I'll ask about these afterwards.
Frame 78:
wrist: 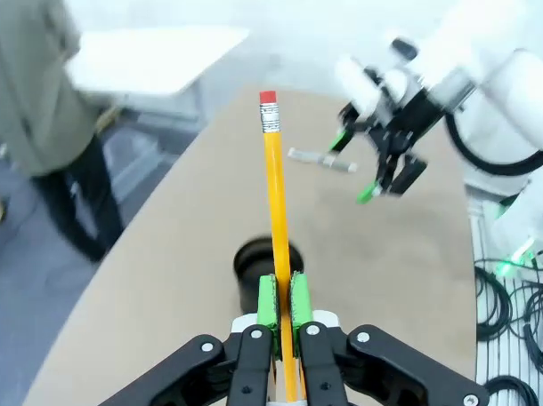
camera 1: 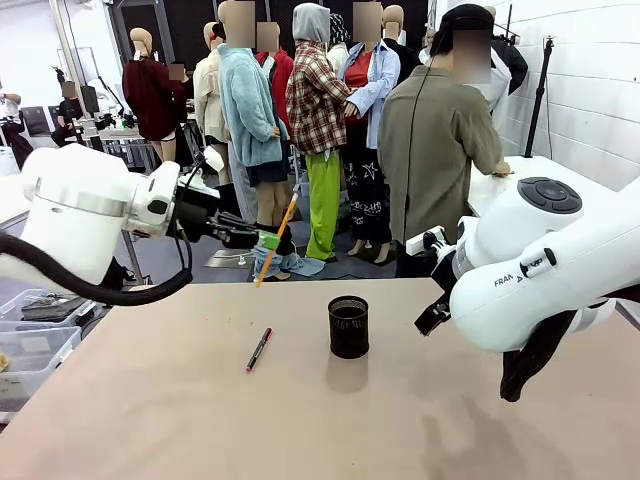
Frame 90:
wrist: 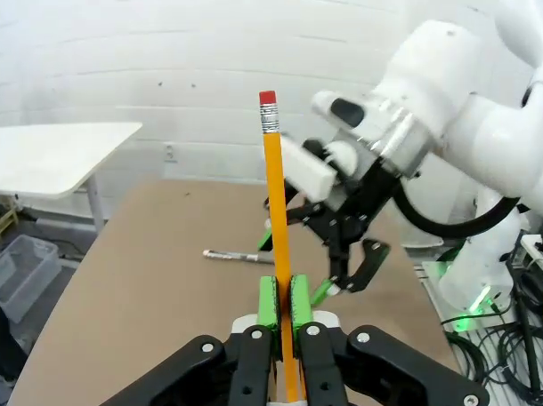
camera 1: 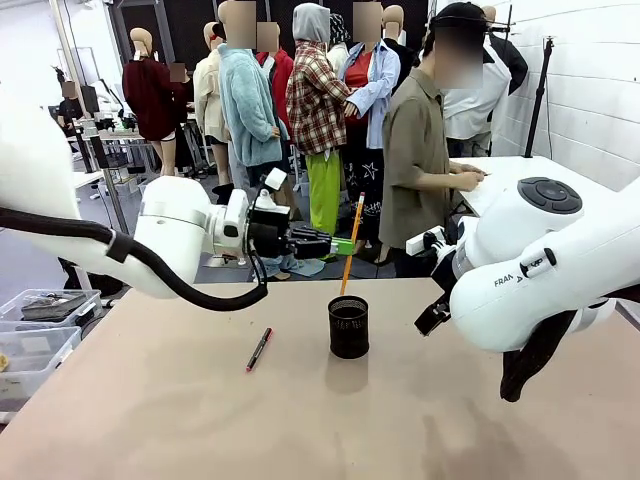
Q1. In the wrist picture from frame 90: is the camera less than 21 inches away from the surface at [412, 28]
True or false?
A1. false

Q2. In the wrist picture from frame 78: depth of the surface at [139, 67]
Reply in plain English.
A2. Seen from the camera, the surface at [139, 67] lies at a depth of 38.8 inches.

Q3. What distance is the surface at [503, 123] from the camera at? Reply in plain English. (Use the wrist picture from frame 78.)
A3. Measured from the camera, the surface at [503, 123] is 53.8 inches away.

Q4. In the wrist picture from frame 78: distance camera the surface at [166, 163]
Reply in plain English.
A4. The surface at [166, 163] has a depth from the camera of 76.8 inches.

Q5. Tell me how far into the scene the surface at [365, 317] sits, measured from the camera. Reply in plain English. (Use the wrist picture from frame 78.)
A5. Looking through the camera, the surface at [365, 317] is about 16.4 inches away.

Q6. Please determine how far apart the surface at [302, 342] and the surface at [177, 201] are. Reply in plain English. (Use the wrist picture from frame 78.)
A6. A straight line from the surface at [302, 342] to the surface at [177, 201] would be 19.9 inches long.

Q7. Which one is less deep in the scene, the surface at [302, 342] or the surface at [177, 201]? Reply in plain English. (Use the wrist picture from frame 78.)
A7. From the camera's viewpoint, the closer of the surface at [302, 342] and the surface at [177, 201] is the surface at [302, 342].

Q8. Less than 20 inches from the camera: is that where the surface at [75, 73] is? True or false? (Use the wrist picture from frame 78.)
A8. false

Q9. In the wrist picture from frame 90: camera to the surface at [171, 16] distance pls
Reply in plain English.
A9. The surface at [171, 16] sits 51.2 inches from the camera.

